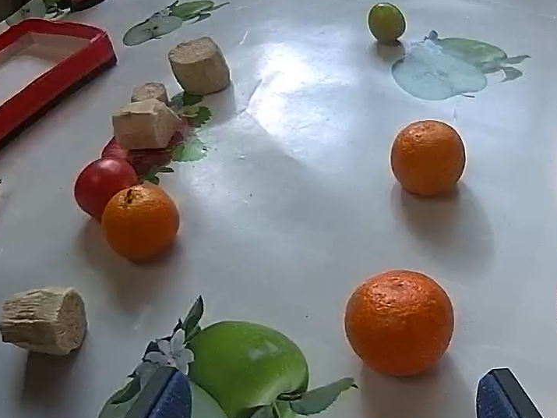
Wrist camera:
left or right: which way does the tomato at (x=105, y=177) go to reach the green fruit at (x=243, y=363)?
Right
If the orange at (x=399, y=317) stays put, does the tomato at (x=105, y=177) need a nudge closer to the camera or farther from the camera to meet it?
Closer
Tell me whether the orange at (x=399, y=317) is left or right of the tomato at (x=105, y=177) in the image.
Right
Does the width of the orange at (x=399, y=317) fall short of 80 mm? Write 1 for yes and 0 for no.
1
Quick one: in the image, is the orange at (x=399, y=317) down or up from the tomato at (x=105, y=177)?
Down
